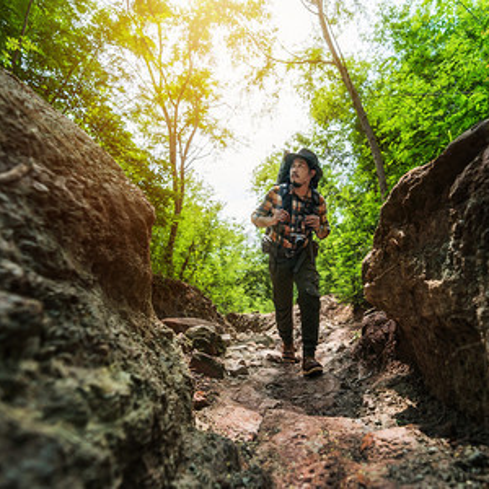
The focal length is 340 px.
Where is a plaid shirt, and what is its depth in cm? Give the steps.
Position in the image: (295, 217)
Edge pixels: (256, 209), (328, 227)
Span in pixels = sqrt((328 - 256)**2 + (227 - 209)**2) = 74 px
Actual span ~ 57.1 cm
Distance from the camera = focal length * actual span / span in pixels = 340 * 57.1 / 74 = 262.4 cm
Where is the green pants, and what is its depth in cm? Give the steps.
Position in the image: (305, 297)
Edge pixels: (290, 258), (305, 354)
Span in pixels = sqrt((305 - 290)**2 + (354 - 258)**2) = 97 px
Actual span ~ 74.1 cm
Distance from the camera = focal length * actual span / span in pixels = 340 * 74.1 / 97 = 259.7 cm
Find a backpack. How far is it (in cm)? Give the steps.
Position in the image: (286, 204)
Edge pixels: (274, 253), (287, 167)
Span in pixels = sqrt((287 - 274)**2 + (253 - 167)**2) = 87 px
Actual span ~ 69.2 cm
Distance from the camera = focal length * actual span / span in pixels = 340 * 69.2 / 87 = 270.4 cm
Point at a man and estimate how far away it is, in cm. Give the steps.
Position in the image: (295, 253)
Edge pixels: (292, 154), (305, 375)
Span in pixels = sqrt((305 - 292)**2 + (375 - 154)**2) = 221 px
Actual span ~ 171.6 cm
Distance from the camera = focal length * actual span / span in pixels = 340 * 171.6 / 221 = 264.0 cm
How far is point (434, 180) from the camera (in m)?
1.485
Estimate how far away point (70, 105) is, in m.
3.661
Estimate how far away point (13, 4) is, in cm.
361.1
